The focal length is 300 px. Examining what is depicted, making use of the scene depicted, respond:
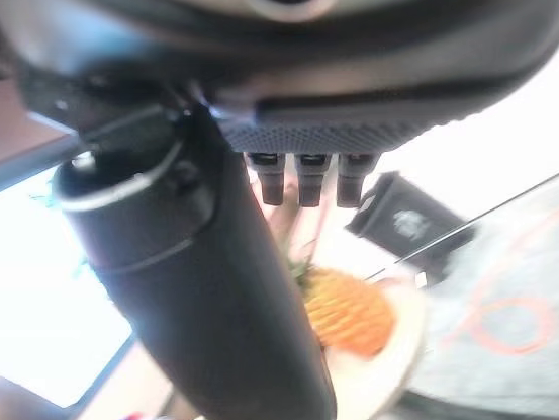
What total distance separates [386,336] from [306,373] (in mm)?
306

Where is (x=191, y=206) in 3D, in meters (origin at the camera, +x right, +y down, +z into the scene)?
(-0.016, 0.000, 0.055)

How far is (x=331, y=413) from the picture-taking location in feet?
0.301

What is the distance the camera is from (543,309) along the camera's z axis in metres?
0.507

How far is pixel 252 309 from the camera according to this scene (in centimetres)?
6.4

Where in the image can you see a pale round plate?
(394, 358)

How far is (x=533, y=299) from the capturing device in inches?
21.01

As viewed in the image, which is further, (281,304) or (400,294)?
(400,294)

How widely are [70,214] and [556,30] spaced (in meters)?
0.083

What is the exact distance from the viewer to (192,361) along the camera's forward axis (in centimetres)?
6.3

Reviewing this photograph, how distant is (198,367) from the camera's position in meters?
0.064

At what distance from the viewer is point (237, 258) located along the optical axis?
0.203ft

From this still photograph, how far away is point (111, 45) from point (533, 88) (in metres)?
1.188

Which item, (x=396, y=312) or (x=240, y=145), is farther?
(x=396, y=312)

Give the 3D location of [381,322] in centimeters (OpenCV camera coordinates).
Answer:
(11.9, 13.0, 34.3)

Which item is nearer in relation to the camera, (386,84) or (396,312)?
(386,84)

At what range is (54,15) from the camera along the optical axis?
1.66 inches
